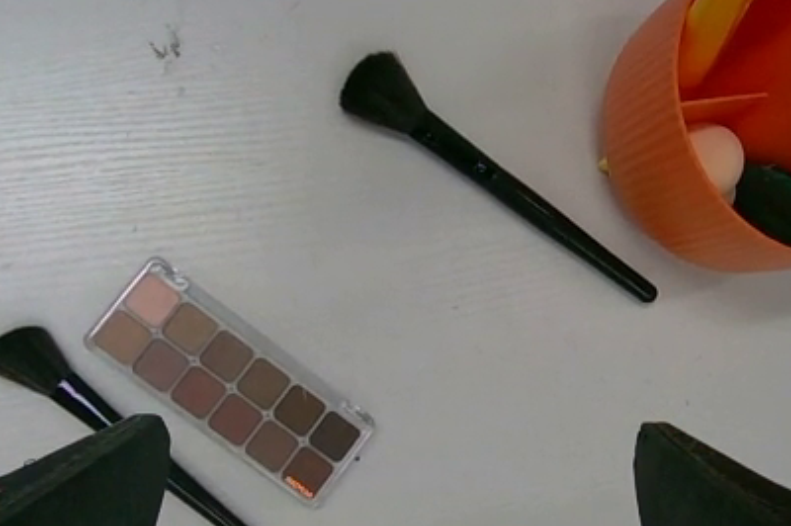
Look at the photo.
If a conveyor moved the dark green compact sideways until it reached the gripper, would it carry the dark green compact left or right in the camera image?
left
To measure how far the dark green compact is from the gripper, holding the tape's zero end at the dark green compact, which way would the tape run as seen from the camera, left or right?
left
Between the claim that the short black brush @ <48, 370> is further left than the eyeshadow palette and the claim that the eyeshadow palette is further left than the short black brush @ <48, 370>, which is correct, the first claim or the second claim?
the first claim
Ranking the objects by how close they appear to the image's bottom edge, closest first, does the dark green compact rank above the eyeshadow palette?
no
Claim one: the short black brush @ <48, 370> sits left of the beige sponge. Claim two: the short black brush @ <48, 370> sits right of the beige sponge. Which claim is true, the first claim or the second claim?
the first claim
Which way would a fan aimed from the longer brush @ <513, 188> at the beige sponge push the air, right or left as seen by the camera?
right
